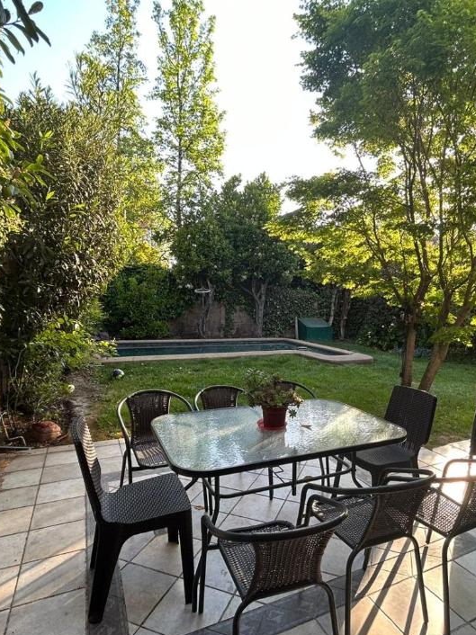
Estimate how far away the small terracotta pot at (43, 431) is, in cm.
393.9
